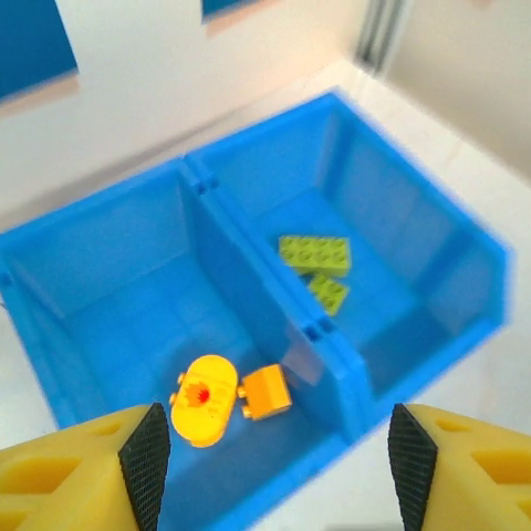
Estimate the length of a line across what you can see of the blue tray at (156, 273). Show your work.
Real size ≈ 30.2 cm
Edge pixels: (53, 412), (470, 221)
Apparent size = √((470 − 53)² + (412 − 221)²) = 459 px
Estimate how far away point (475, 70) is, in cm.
52.7
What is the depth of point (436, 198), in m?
0.334
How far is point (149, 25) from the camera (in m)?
0.367
